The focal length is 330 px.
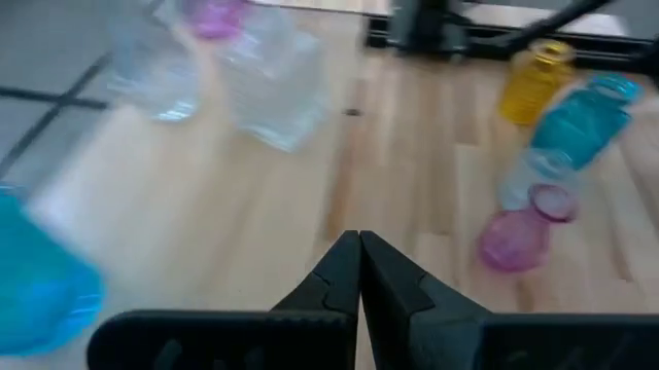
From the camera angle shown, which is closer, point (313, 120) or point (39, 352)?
point (39, 352)

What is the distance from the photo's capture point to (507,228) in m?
0.31

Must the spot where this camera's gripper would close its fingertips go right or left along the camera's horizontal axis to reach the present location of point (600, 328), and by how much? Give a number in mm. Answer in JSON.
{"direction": "right", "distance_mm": 19}

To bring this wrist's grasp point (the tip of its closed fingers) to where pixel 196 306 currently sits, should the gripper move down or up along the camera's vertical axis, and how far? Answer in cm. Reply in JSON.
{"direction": "down", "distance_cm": 4.9}

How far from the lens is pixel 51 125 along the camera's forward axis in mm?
1626

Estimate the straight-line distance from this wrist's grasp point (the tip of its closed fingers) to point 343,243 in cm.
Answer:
1.9

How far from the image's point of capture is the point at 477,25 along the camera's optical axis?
1.867 feet

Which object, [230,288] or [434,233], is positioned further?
[434,233]

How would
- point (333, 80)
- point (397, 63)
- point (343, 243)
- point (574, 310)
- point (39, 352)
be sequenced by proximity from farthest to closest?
point (397, 63), point (574, 310), point (333, 80), point (39, 352), point (343, 243)

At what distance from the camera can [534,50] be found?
420mm

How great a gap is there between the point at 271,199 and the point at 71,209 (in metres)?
0.14

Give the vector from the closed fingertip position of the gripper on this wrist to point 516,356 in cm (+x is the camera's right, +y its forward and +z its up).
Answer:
(1.0, -7.3, 0.0)

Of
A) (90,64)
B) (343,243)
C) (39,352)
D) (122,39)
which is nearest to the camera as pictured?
(343,243)

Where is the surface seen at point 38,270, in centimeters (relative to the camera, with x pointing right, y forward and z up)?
(-13.2, 14.9, -3.7)

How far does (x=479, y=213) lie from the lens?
15.47 inches

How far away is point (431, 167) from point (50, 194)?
0.39m

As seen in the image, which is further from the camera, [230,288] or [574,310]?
[574,310]

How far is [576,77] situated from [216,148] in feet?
1.90

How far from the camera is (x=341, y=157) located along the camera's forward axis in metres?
0.44

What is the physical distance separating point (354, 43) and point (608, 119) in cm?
27.2

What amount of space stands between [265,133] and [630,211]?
1.434 ft

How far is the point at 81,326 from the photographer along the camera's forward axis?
0.595ft

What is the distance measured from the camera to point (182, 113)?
27.6 centimetres

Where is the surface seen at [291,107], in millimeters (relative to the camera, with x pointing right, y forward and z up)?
(-34, 282, 68)

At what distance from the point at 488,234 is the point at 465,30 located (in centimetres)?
39.5

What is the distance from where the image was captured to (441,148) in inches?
17.68

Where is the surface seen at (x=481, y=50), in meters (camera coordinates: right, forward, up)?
(0.251, 0.555, 0.230)
